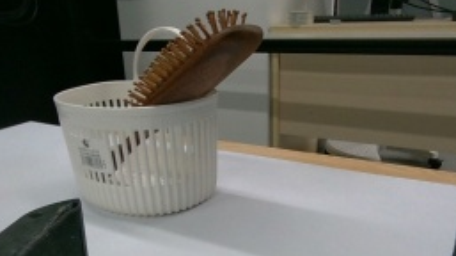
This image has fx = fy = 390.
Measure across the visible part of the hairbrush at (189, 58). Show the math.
True size ≈ 5.2 cm
Opposite edges: (173, 40), (215, 86)
Apparent size = √((215 - 173)² + (86 - 40)²) = 62 px
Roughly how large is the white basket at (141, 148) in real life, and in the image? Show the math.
True size ≈ 13.2 cm
Opposite edges: (68, 148), (215, 148)
Apparent size = 215 - 68 = 147 px
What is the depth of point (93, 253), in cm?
29.8
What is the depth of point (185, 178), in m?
0.340
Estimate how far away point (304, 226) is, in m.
0.322
